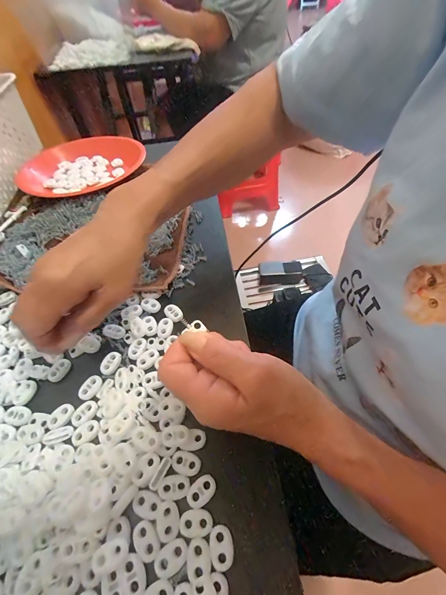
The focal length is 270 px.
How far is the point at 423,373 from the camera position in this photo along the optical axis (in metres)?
0.180

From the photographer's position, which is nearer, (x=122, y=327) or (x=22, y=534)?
(x=22, y=534)

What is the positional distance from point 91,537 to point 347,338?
0.848 feet

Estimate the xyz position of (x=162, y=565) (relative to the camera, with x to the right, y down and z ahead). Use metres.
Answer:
(-0.039, 0.173, 0.176)

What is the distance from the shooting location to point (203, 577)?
0.559ft

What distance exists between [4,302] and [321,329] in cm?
37.3

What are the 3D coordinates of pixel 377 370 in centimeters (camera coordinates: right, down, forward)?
(13.5, 6.4, 23.9)

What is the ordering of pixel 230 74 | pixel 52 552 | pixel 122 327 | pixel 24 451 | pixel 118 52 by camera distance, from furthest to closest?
pixel 230 74, pixel 118 52, pixel 122 327, pixel 24 451, pixel 52 552

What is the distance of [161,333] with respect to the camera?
0.904 feet

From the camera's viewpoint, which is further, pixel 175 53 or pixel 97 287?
pixel 175 53

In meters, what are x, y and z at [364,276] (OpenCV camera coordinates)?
(0.120, -0.018, 0.231)

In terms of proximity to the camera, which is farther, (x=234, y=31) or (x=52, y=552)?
(x=234, y=31)

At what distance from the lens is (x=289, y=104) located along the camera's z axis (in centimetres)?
26.8

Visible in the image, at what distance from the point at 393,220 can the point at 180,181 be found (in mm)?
173

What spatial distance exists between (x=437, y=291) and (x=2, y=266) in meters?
0.448

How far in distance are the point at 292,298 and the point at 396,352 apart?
558mm

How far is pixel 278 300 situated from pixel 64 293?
0.623 metres

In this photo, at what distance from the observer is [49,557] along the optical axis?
0.582 feet

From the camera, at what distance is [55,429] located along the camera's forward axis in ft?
0.745

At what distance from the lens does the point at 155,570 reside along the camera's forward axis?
17.5 centimetres

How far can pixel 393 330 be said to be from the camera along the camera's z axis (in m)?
0.203

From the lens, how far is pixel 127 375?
25.2cm

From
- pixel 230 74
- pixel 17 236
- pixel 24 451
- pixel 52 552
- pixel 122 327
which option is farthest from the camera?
pixel 230 74
